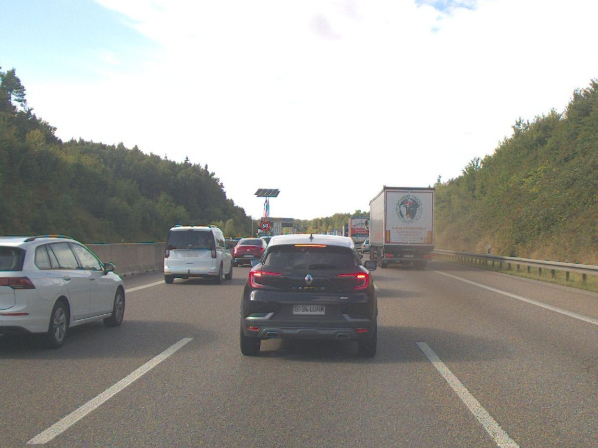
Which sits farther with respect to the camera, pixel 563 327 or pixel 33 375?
pixel 563 327

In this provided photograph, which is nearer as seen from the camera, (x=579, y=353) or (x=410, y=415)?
(x=410, y=415)

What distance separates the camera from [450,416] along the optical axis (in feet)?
21.8

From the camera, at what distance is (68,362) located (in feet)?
31.9

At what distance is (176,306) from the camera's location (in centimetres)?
1745

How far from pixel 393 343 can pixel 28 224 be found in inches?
2930

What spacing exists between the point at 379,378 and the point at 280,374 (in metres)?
1.13

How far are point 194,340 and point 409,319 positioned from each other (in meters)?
4.91

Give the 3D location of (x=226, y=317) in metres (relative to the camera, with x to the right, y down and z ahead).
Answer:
(-1.38, 1.72, 15.09)

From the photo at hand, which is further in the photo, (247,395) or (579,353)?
(579,353)

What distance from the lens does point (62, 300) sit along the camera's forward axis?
10970 mm

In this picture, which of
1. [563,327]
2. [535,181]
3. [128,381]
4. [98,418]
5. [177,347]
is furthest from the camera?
[535,181]

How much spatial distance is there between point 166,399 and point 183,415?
696 millimetres

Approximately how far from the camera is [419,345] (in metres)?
11.3

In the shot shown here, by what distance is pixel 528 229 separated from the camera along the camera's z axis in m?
50.6

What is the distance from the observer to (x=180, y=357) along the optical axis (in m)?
10.0

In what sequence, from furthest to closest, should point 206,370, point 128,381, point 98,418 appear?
1. point 206,370
2. point 128,381
3. point 98,418

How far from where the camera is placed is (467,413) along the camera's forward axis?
675 cm

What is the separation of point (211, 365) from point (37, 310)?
238 centimetres

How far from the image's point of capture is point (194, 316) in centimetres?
1531

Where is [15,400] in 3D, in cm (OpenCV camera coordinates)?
(-259, 154, 731)

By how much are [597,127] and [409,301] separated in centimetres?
5090

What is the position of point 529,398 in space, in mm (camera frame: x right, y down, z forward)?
(2261, 1638, 7459)
